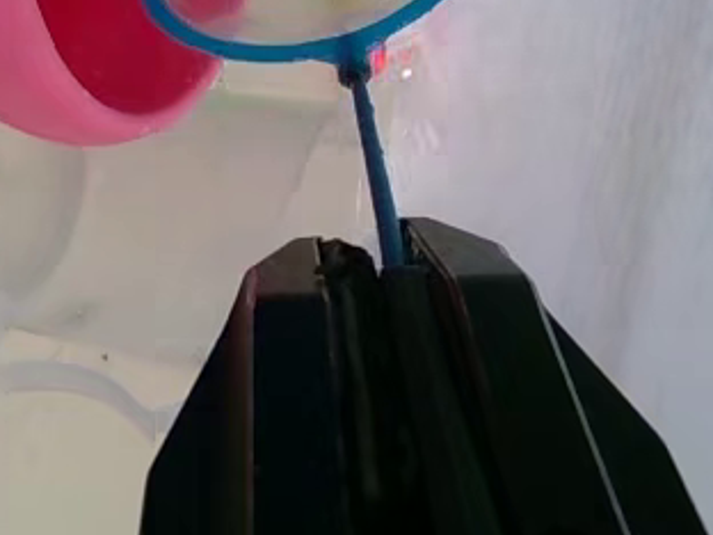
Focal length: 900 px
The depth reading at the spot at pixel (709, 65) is 65.2 cm.
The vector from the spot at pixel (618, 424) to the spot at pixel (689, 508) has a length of 0.7 cm.
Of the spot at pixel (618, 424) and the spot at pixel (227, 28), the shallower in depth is the spot at pixel (618, 424).
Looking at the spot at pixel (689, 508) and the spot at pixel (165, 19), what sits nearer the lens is the spot at pixel (689, 508).
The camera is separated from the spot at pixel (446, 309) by 7.2 cm.
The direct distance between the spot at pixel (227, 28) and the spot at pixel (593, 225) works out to 59.2 cm.
